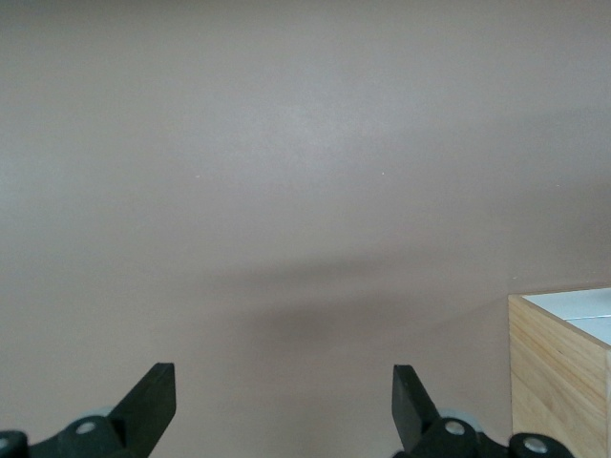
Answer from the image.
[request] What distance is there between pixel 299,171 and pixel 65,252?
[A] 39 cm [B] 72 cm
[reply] [A] 39 cm
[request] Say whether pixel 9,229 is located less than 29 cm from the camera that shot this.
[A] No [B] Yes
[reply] [A] No
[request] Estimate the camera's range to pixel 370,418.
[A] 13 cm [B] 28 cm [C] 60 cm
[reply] [C] 60 cm
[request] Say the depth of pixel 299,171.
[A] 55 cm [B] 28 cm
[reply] [A] 55 cm
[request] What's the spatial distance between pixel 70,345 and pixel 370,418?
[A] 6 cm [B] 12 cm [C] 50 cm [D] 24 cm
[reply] [C] 50 cm
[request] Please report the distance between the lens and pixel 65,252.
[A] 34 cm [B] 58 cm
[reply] [B] 58 cm
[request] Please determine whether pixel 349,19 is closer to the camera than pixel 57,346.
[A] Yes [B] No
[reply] [A] Yes
